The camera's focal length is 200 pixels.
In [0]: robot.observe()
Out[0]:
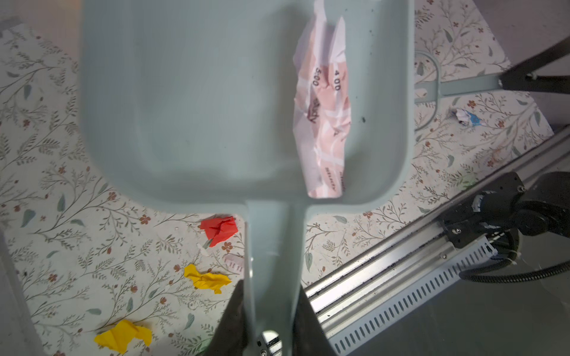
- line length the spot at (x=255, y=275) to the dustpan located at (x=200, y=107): 73 mm
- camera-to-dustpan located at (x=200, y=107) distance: 95 mm
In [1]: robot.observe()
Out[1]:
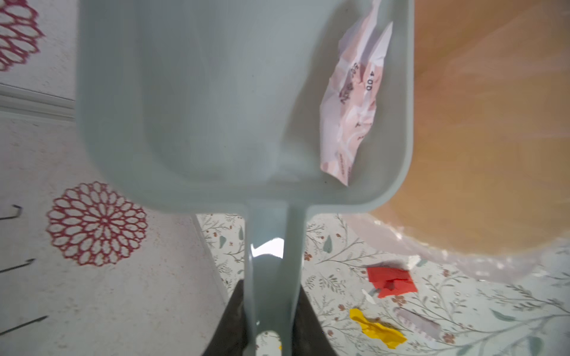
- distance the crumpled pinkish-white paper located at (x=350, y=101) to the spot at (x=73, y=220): 505 mm
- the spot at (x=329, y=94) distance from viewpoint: 107 mm
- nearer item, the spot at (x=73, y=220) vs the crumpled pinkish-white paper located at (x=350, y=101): The crumpled pinkish-white paper located at (x=350, y=101)
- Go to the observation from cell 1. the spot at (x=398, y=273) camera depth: 324 mm
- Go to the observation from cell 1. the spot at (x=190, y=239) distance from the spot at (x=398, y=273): 493 mm
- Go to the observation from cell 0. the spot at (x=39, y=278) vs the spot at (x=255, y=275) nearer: The spot at (x=255, y=275)
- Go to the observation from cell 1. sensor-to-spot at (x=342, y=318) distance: 379 mm
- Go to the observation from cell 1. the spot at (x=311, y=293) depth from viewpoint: 402 mm
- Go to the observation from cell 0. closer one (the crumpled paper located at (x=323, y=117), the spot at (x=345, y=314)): The crumpled paper located at (x=323, y=117)
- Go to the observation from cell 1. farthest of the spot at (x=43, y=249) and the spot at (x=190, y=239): The spot at (x=190, y=239)
